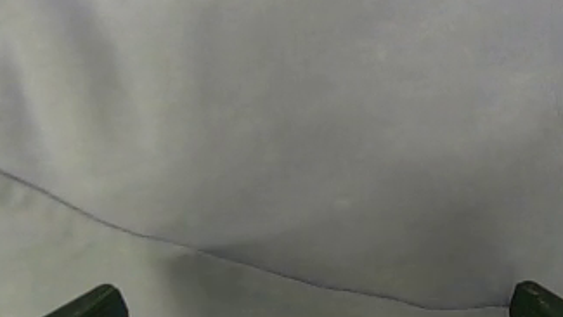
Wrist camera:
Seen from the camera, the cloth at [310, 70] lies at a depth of 14.9cm.
